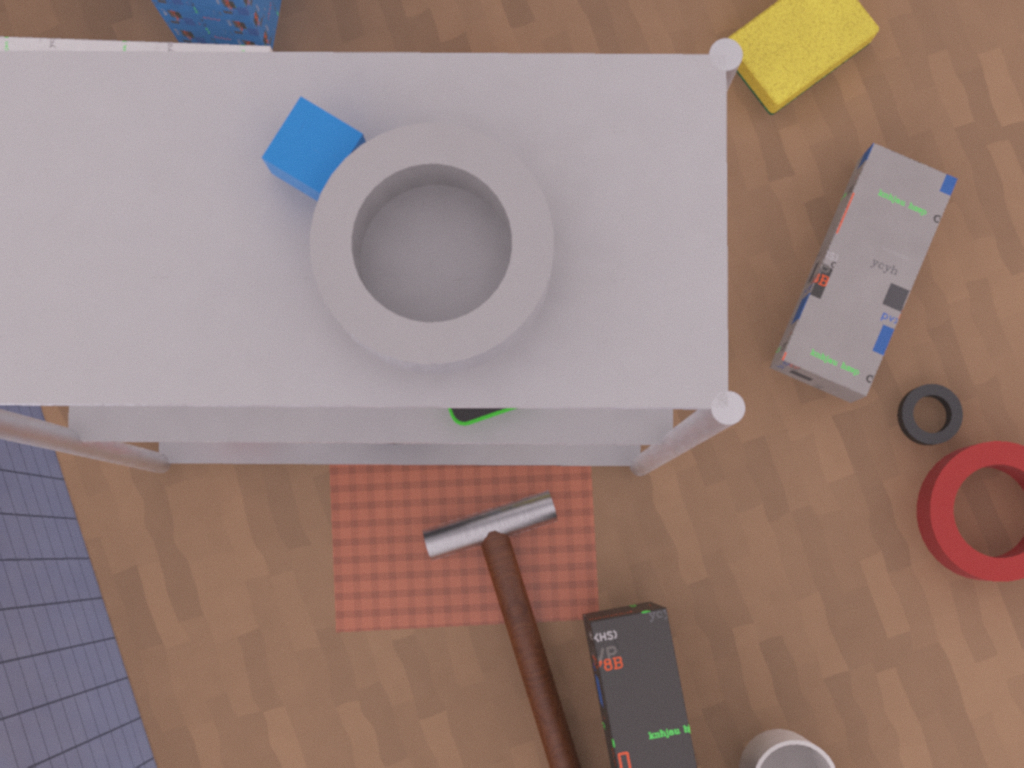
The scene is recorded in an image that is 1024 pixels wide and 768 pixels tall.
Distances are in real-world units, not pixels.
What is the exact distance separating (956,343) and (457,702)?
1.698ft

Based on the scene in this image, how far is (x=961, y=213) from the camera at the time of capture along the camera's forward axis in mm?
1464

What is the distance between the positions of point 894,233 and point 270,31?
0.549 metres

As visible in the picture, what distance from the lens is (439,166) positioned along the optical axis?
818 mm

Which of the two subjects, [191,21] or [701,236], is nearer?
[701,236]

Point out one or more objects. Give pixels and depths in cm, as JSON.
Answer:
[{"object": "hammer", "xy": [515, 606], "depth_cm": 140.7}, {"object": "box", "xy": [863, 273], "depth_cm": 139.3}]

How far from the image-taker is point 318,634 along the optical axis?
1.430 m

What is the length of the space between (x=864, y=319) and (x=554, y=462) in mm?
280

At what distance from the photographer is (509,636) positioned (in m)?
1.414

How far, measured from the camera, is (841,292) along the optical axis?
54.79 inches

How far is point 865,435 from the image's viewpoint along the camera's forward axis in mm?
1446

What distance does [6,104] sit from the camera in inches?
34.04

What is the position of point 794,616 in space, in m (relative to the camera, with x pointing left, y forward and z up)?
(-0.236, 1.431, -0.194)

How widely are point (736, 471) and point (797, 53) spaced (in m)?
0.354

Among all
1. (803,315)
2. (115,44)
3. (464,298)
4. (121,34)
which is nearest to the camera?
(464,298)

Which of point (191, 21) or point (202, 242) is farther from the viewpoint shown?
point (191, 21)

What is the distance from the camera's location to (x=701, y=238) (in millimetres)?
858

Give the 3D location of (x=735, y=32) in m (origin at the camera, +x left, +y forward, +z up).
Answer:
(-0.188, 1.441, 0.295)
